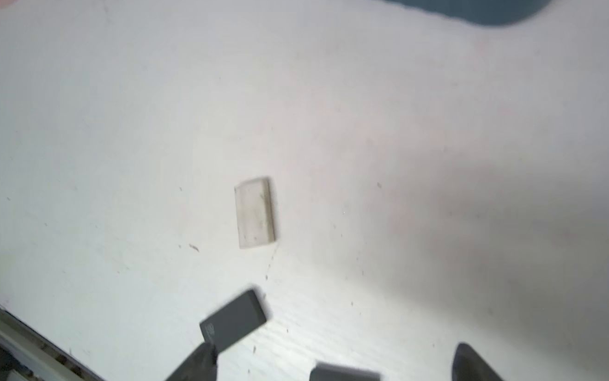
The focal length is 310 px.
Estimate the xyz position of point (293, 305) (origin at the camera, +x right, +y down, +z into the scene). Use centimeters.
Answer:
(-0.6, 7.5, 22.2)

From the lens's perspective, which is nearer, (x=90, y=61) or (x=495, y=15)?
(x=495, y=15)

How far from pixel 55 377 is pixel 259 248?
20.9 cm

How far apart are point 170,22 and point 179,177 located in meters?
0.14

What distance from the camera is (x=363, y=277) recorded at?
20.8 cm

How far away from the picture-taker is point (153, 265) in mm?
269

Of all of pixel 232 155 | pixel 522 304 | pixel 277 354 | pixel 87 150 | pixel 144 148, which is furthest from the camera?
pixel 87 150

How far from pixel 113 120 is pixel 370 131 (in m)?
0.25

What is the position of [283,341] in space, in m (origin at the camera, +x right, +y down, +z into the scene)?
(-0.013, 0.098, 0.221)

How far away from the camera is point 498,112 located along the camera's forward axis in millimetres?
193

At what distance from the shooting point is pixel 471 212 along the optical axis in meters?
0.19

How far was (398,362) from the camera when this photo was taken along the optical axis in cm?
19.3

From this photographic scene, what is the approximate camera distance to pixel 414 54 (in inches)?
8.60

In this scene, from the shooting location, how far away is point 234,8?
0.924 feet

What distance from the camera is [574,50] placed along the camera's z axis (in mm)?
183

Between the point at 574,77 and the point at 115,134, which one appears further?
the point at 115,134

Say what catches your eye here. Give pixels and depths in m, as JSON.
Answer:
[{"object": "white eraser", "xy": [255, 213], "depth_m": 0.232}]

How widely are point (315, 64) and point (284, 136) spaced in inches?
2.31
